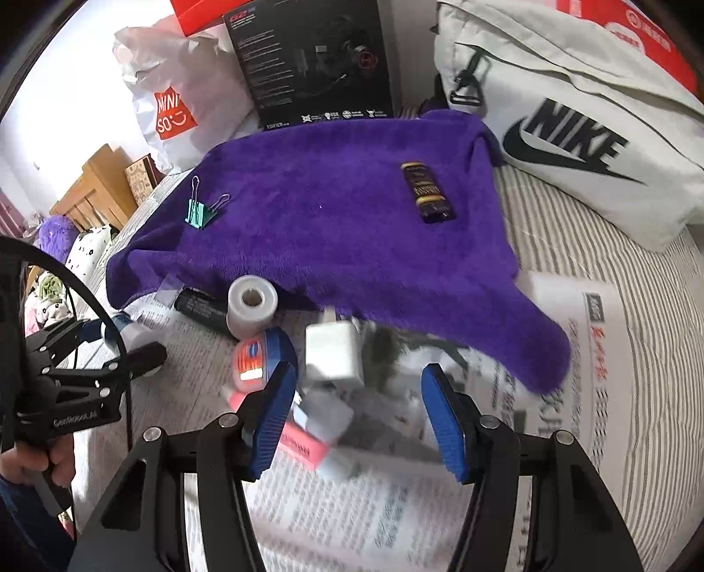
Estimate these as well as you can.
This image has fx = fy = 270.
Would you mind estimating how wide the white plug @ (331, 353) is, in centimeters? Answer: Maybe 3 centimeters.
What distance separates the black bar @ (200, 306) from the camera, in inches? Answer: About 7 inches.
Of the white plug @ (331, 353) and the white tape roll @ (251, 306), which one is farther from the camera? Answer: The white tape roll, it's more distant.
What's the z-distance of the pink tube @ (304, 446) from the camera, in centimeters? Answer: The depth is 11 centimeters.
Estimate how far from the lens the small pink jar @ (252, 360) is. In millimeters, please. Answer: Looks like 135 millimeters.
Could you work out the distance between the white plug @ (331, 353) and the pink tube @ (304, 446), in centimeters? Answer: Somewhere around 5 centimeters.
